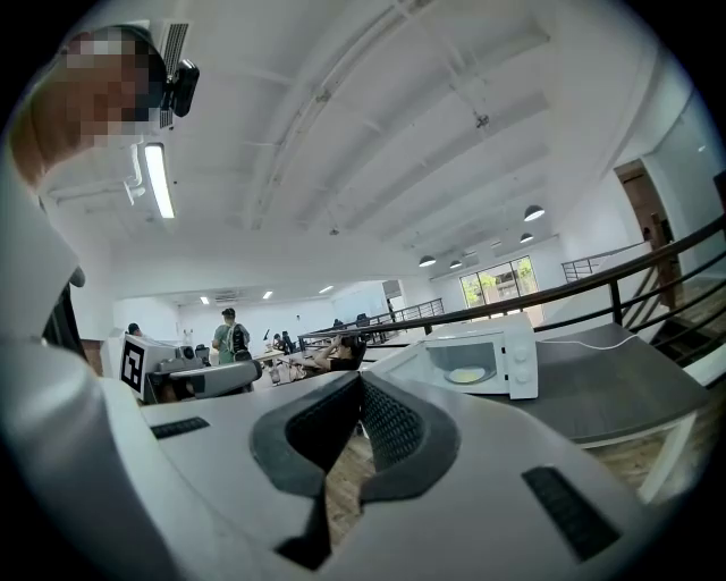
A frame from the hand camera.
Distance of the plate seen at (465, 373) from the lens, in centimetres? Approximately 69.7 centimetres.
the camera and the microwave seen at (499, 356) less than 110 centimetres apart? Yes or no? yes
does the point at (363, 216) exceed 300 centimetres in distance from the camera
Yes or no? yes
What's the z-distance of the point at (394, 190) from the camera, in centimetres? It's about 378.5 centimetres away.
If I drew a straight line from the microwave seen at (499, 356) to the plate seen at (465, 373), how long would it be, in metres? approx 0.245 metres
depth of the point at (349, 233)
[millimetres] Roughly 5104 millimetres.
